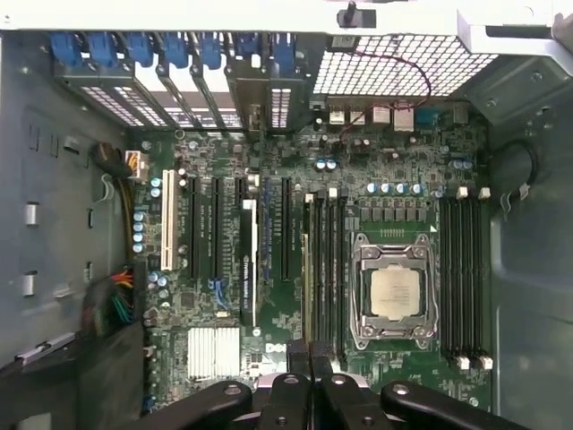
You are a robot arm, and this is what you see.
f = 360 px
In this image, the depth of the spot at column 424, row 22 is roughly 17.2 centimeters.
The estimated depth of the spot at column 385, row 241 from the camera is 32.0 centimeters.
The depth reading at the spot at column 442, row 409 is 9.8 centimeters.
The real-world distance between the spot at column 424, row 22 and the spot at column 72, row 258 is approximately 25.1 centimeters.
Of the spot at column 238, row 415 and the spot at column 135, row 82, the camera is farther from the spot at column 135, row 82.
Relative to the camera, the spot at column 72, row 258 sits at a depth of 23.5 centimeters.
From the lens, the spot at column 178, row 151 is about 30.9 centimeters away.
